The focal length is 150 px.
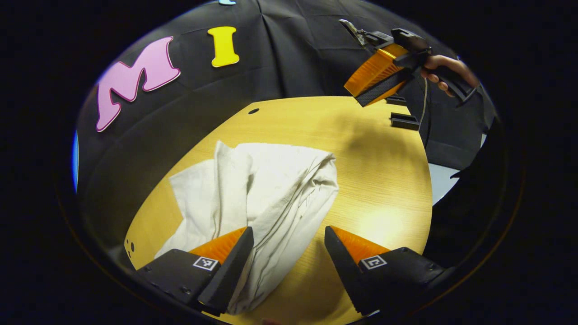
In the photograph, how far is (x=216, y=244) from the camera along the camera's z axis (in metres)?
0.092

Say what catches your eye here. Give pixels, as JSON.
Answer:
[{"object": "trousers", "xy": [266, 189]}, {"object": "wooden tabletop", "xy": [384, 180]}]

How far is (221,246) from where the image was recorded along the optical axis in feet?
0.299
